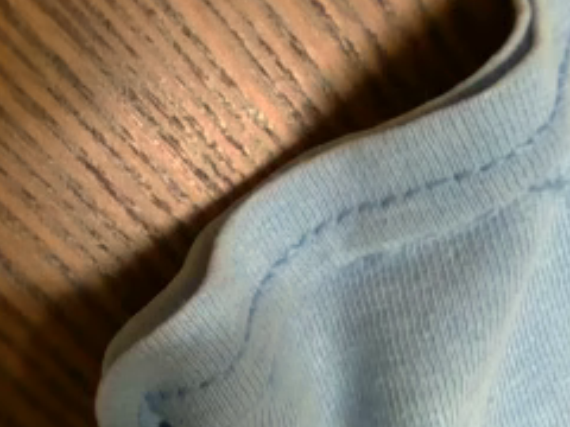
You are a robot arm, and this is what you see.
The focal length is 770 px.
camera to the surface at (564, 190) distance pls
(Unit: meters) Roughly is fine.
0.11 m
camera to the surface at (514, 335) distance pls
(Unit: meters) Roughly is fine.
0.11 m
camera to the surface at (483, 323) distance pls
(Unit: meters) Roughly is fine.
0.10 m
camera to the surface at (473, 74) distance pls
(Unit: meters) Roughly is fine.
0.10 m
camera to the surface at (466, 96) distance pls
(Unit: meters) Roughly is fine.
0.10 m
camera to the surface at (547, 257) distance pls
(Unit: meters) Roughly is fine.
0.11 m
